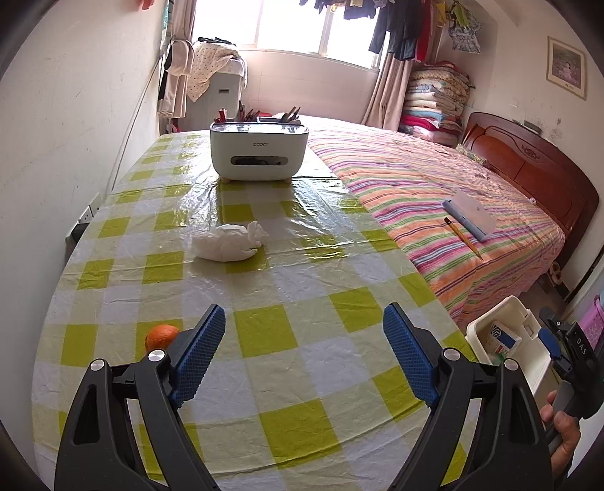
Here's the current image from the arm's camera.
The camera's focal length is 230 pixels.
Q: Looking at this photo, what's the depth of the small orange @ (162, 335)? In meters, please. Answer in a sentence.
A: Looking through the camera, the small orange @ (162, 335) is about 0.163 meters away.
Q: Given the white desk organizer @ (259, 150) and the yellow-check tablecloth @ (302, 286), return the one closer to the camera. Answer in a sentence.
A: When the white desk organizer @ (259, 150) and the yellow-check tablecloth @ (302, 286) are compared by distance to the camera, the closer is the yellow-check tablecloth.
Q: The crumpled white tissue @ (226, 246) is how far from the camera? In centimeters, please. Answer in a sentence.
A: The range from the camera to the crumpled white tissue @ (226, 246) is 27.8 centimeters.
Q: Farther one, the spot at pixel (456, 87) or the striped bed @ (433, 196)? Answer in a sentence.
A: Of the spot at pixel (456, 87) and the striped bed @ (433, 196), the one farther from the camera is the spot at pixel (456, 87).
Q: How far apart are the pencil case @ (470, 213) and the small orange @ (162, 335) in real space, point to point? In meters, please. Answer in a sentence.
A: As the crow flies, the pencil case @ (470, 213) to the small orange @ (162, 335) is 0.652 meters.
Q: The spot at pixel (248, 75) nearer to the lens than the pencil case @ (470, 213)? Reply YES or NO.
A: NO
